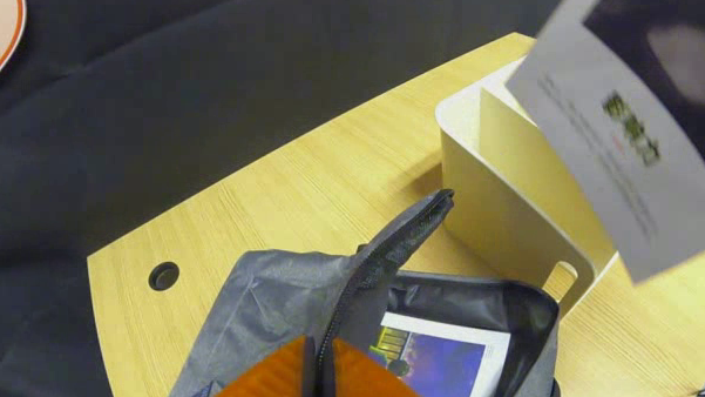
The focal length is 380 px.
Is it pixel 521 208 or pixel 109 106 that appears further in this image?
pixel 109 106

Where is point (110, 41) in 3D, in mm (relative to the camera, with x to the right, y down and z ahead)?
(-315, -239, 381)

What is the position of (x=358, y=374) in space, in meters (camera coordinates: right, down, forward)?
(0.003, 0.065, 0.111)

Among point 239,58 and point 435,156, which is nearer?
point 239,58

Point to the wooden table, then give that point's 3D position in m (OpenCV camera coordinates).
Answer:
[289, 195], at (-0.110, -0.006, 0.645)

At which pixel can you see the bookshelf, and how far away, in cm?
(488, 195), 39.6 cm

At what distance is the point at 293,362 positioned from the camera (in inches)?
4.65

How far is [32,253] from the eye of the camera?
0.50 m

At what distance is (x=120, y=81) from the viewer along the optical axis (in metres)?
0.43

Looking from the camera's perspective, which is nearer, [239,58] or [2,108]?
[2,108]

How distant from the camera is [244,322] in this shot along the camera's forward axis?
437 millimetres

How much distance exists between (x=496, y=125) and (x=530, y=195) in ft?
0.44

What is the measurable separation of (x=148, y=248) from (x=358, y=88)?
551 mm

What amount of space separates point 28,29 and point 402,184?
2.045 ft

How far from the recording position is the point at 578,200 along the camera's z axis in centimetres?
43.9

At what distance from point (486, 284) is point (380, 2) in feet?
1.89

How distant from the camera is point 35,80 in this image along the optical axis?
0.34m

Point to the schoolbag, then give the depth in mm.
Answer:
[265, 313], 444 mm

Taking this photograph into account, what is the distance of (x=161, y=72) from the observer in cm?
46.5

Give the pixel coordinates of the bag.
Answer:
(447,371)

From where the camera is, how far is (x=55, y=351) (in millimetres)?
547
